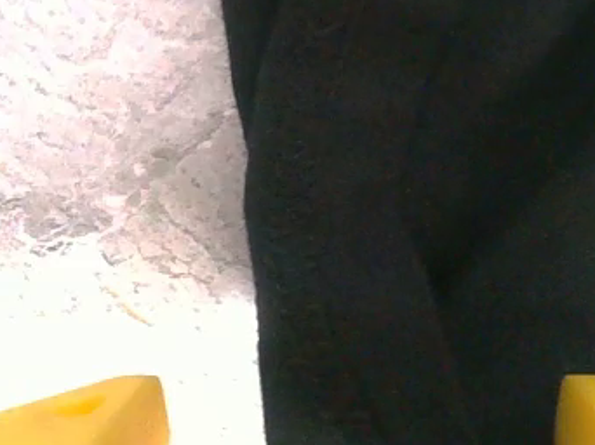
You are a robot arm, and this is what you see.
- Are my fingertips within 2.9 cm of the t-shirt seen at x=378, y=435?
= Yes
